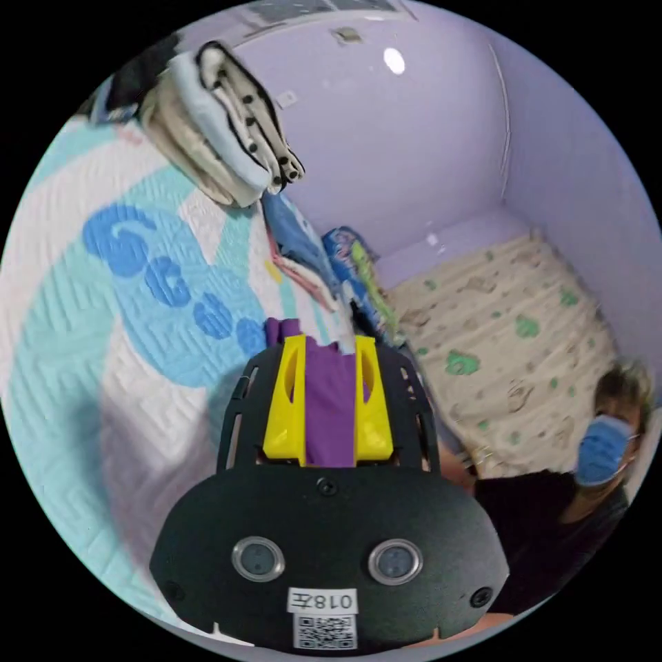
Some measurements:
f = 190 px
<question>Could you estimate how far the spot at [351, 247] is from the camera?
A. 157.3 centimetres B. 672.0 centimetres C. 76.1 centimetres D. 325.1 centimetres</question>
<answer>A. 157.3 centimetres</answer>
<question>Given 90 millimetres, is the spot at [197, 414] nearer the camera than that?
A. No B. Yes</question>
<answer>A. No</answer>
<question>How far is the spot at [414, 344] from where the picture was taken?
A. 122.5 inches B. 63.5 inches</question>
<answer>B. 63.5 inches</answer>
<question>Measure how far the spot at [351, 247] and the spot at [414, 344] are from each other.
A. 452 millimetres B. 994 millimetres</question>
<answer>B. 994 millimetres</answer>
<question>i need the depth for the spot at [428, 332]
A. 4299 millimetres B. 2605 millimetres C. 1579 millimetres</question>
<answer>C. 1579 millimetres</answer>
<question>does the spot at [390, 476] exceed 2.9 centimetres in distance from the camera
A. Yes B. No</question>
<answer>A. Yes</answer>
